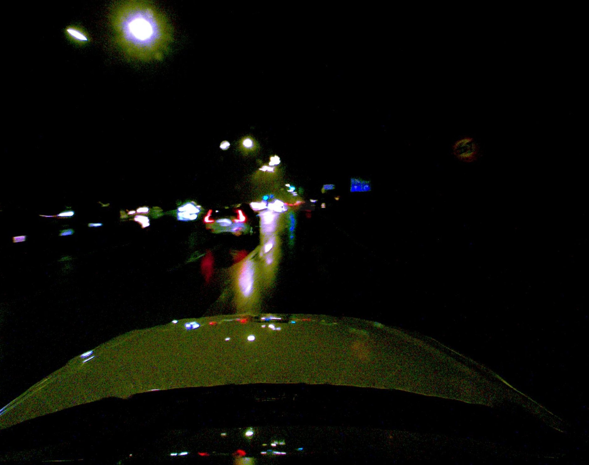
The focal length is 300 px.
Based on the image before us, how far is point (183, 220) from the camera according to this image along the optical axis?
22035mm

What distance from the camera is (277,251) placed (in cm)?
952

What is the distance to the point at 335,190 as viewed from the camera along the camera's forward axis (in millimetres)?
68533

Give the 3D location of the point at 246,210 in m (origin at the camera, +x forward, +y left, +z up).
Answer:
(11.05, 1.83, 0.80)

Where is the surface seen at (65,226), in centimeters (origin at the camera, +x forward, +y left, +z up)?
(1744, 1416, 31)

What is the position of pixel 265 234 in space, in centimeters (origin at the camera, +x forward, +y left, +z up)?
(1460, 144, -5)

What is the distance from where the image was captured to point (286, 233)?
1506 cm

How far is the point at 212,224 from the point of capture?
10986 mm

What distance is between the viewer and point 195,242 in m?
11.2

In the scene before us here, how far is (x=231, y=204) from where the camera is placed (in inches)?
465

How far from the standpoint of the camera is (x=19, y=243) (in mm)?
9088

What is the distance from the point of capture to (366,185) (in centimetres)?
1830

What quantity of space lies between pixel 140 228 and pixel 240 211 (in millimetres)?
7500
